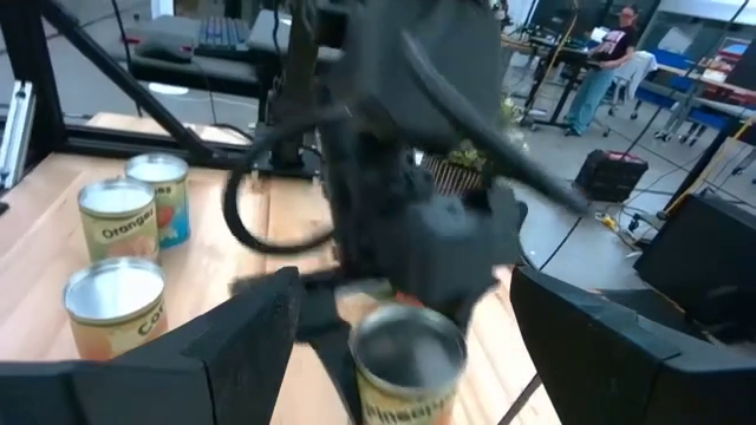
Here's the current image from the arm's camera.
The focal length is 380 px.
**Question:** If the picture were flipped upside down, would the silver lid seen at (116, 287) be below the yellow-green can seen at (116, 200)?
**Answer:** no

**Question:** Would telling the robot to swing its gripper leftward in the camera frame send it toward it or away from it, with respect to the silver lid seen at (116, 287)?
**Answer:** toward it

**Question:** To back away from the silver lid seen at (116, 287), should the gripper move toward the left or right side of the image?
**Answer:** right

